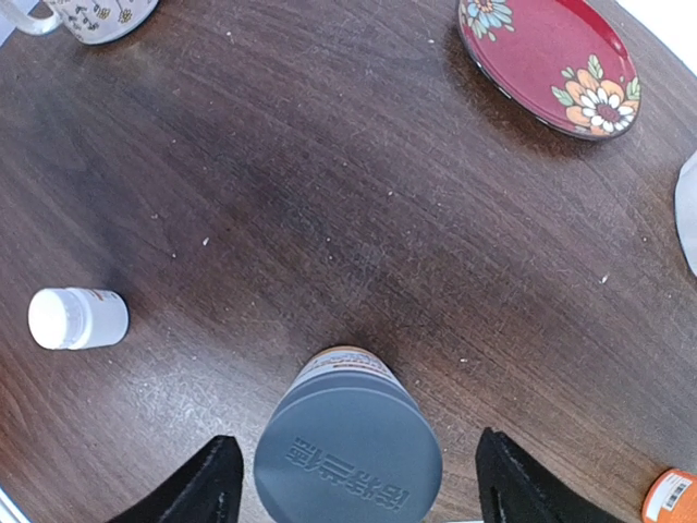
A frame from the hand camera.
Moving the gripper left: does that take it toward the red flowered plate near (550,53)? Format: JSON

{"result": false}

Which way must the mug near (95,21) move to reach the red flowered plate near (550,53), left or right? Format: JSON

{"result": "right"}

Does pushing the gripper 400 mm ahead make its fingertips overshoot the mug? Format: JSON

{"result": true}

